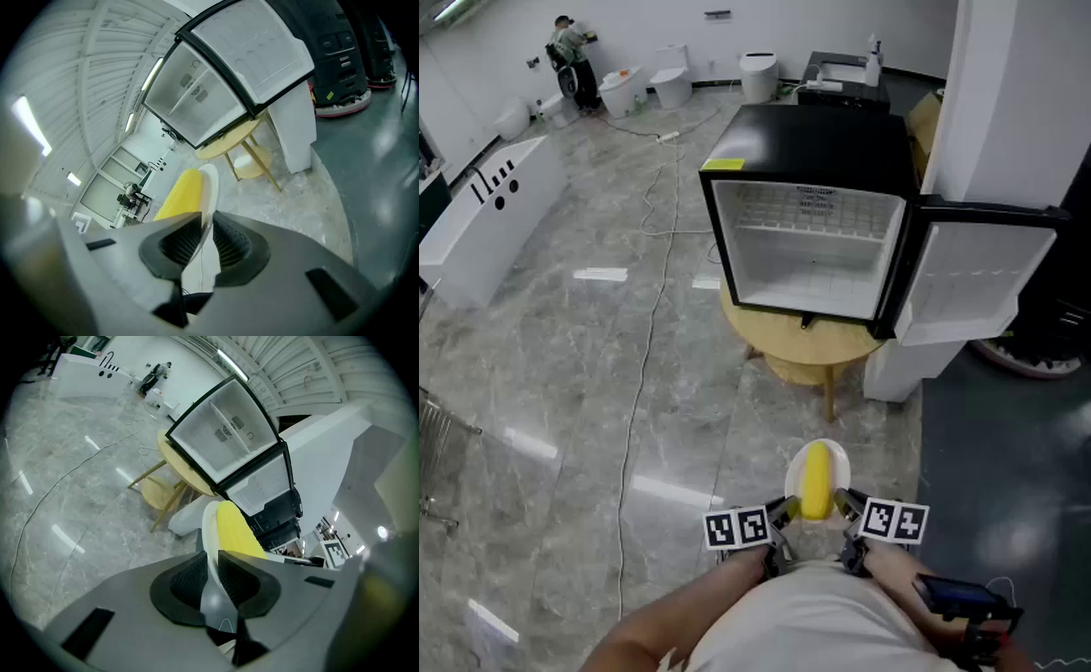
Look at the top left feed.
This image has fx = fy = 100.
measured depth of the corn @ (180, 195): 0.13 m.
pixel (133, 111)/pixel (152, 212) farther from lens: Pixel (133, 111).
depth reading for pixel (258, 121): 0.39 m.
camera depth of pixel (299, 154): 0.58 m.
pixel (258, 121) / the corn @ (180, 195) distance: 0.43 m.
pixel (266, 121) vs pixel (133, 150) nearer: Pixel (266, 121).
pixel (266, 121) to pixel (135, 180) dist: 4.87 m.
